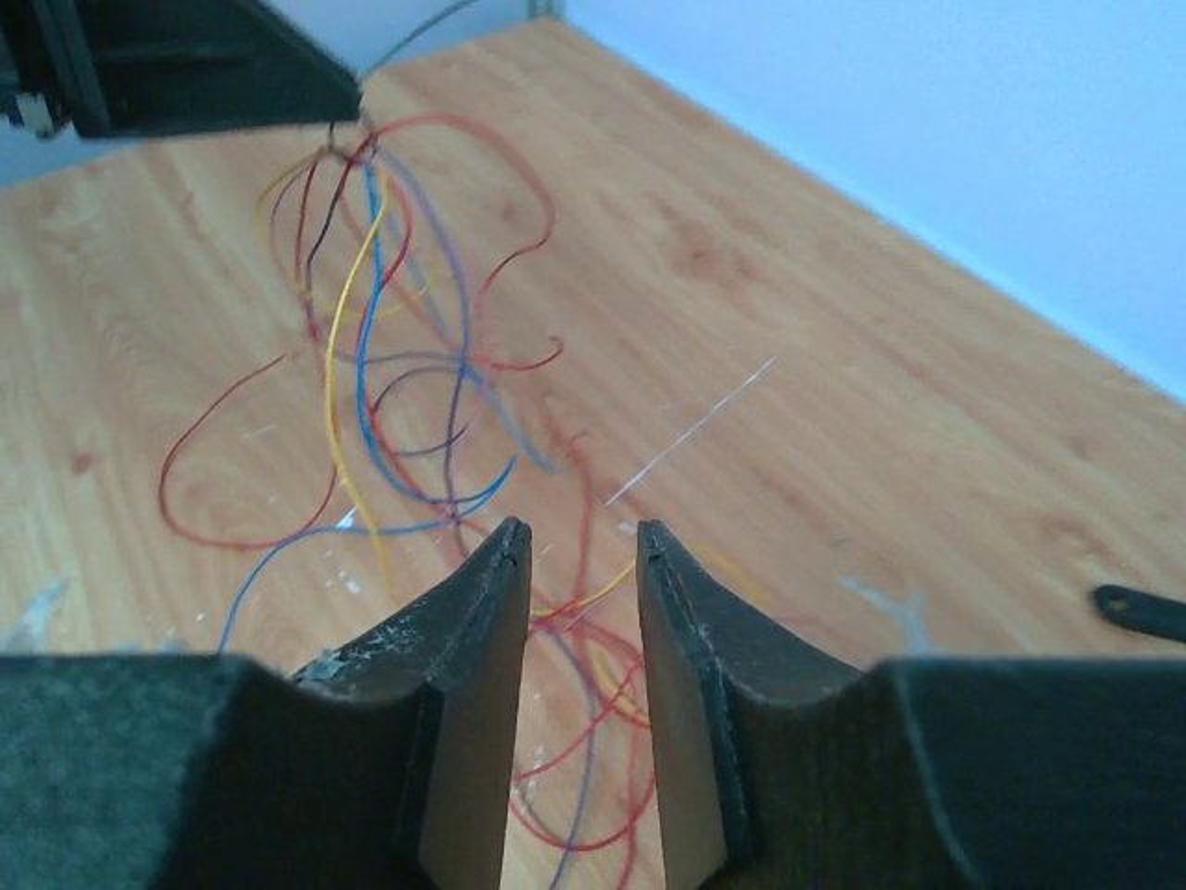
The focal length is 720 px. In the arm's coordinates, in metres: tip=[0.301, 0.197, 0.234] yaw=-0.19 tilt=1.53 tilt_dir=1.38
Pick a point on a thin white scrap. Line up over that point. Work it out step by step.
Thin white scrap: at (760, 371)
Going straight down, the gripper lands at: (563, 789)
Gap right in the picture ≈ 0.126 m
Gap up in the picture ≈ 0.260 m
Picture right, in the arm's axes = (cos(yaw), sin(yaw)) = (cos(-0.19), sin(-0.19)) = (0.982, -0.189)
Picture up, in the arm's axes = (-sin(yaw), cos(yaw)) = (0.189, 0.982)
Move = gap right * picture right + gap up * picture up = 0.126 * (0.982, -0.189) + 0.260 * (0.189, 0.982) = (0.173, 0.232) m
Target = tip + move = (0.301, 0.197) + (0.173, 0.232) = (0.474, 0.429) m
Length of the move = sqrt(0.173^2 + 0.232^2) = 0.289 m
Lined up to begin with (within 0.02 m)? 0.289 >= 0.02, so no
